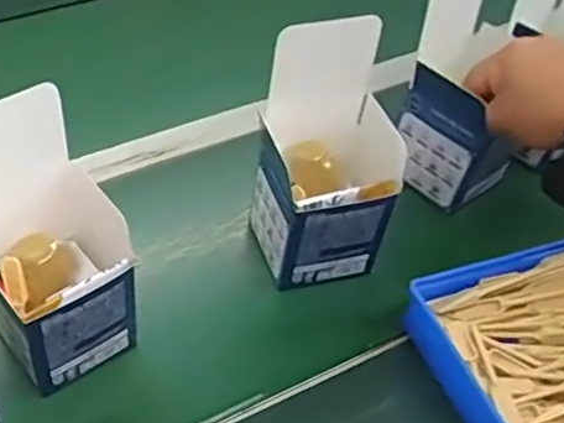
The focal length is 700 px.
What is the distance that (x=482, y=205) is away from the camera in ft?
2.61

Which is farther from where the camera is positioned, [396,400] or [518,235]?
[518,235]

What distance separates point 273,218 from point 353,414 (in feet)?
0.51

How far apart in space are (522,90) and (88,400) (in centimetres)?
39.0

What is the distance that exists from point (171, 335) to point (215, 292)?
0.159 feet

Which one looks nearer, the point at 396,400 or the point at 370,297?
the point at 396,400

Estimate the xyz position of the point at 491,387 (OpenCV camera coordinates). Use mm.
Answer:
(139, 119, 493)

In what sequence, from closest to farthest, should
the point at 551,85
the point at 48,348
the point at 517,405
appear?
the point at 48,348 < the point at 517,405 < the point at 551,85

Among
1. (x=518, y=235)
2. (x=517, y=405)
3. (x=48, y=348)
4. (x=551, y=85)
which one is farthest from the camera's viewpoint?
(x=518, y=235)

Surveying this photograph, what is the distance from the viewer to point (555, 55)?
0.56 m

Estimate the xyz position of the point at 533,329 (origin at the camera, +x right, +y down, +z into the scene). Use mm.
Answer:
(179, 86, 537)

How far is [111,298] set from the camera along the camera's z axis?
0.45 m

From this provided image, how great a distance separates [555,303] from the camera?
1.798ft

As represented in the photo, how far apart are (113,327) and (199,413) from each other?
103 mm

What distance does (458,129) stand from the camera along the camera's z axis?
0.59 m

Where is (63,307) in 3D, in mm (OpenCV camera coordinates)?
(-134, 59, 416)

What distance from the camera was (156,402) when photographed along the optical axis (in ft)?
1.66

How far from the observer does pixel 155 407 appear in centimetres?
50.6

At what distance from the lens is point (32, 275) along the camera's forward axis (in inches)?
17.01

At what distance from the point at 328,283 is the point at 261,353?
7.9cm

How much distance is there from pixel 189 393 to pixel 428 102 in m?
0.30

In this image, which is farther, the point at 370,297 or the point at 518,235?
the point at 518,235

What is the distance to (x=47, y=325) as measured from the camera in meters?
0.42
